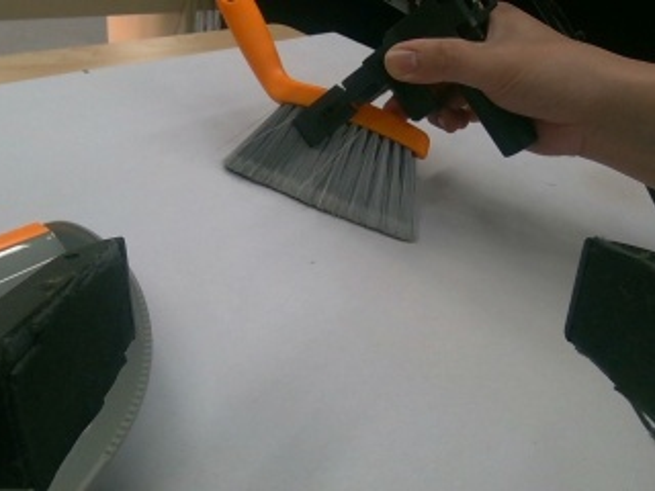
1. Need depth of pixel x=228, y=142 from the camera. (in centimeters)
35.0 cm
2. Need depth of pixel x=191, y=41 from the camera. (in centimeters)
54.1 cm
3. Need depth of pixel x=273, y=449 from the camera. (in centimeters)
17.5 cm
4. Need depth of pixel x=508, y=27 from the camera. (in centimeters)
25.8 cm
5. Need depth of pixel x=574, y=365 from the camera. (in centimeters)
25.5 cm
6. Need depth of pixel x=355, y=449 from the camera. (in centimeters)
18.5 cm
